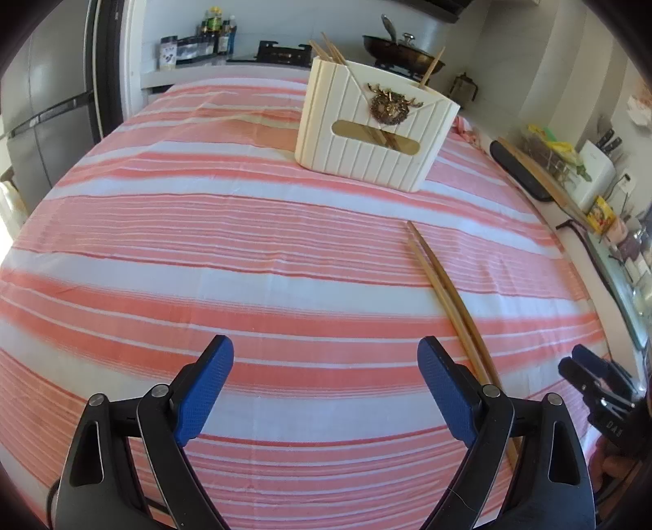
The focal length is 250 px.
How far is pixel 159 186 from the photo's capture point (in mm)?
200

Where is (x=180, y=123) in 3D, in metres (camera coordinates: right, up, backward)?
(-0.223, 0.228, -0.296)

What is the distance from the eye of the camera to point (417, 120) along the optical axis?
0.21m

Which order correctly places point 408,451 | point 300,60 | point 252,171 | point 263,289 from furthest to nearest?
point 300,60 > point 252,171 > point 263,289 > point 408,451

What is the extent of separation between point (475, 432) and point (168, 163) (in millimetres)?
324

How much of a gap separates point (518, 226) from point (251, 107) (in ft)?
1.64

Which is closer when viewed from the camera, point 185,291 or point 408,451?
point 408,451

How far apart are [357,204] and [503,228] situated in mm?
238

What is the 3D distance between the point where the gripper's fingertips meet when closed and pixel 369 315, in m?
0.04

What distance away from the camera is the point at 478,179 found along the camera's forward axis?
0.38 m

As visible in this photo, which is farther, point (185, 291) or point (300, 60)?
point (300, 60)

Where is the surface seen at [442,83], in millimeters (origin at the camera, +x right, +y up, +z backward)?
(594, 935, -899)

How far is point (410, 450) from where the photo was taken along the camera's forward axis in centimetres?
11.1

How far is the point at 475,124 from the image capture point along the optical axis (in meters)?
0.61

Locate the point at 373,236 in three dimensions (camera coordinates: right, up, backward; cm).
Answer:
(4.3, 2.9, -21.5)

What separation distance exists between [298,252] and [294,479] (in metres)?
0.15

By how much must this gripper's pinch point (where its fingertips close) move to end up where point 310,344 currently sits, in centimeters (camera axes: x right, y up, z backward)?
(-0.8, -0.9, -1.3)

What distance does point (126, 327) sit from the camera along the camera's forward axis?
0.12 metres

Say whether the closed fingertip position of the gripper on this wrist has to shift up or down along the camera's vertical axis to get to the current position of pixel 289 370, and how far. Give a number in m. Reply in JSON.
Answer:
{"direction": "down", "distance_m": 0.021}

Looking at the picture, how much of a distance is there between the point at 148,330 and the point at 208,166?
18.2cm

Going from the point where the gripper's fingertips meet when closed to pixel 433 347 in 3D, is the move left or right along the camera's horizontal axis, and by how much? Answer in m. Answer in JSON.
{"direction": "right", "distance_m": 0.047}

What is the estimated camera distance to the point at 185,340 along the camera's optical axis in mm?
126

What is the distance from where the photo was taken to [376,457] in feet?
0.35

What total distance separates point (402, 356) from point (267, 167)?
0.22m

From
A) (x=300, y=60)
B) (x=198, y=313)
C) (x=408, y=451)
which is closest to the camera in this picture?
(x=408, y=451)

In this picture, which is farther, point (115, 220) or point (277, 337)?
point (115, 220)

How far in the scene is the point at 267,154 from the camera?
0.871 ft
